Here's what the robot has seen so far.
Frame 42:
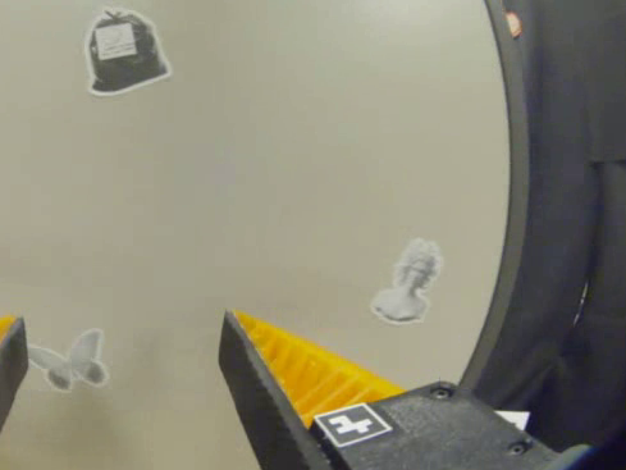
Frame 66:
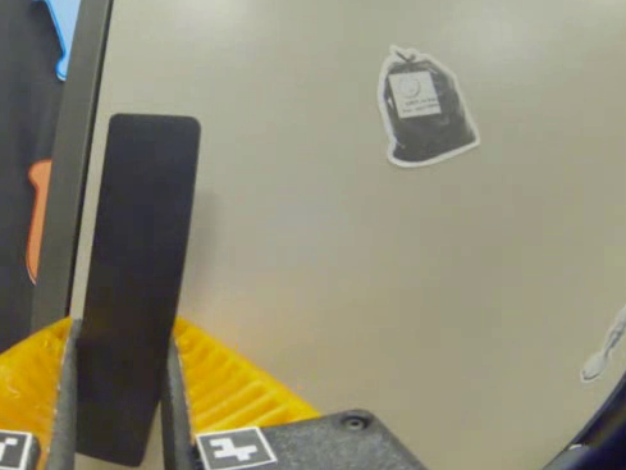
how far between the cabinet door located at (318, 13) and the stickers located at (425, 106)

I get 2.5in.

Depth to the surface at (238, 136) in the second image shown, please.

6.1in.

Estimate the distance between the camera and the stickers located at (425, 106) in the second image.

Roughly 6.4in.

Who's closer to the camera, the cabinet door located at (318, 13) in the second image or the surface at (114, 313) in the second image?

It looks like the surface at (114, 313) in the second image is nearer.

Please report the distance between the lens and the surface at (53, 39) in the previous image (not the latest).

Roughly 6.1in from the viewpoint.

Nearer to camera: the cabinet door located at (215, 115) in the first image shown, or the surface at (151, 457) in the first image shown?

That would be the cabinet door located at (215, 115) in the first image shown.

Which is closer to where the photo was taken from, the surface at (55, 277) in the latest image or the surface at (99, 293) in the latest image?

The surface at (99, 293) in the latest image is closest.

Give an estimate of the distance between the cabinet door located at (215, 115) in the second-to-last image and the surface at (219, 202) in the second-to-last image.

~1.9in

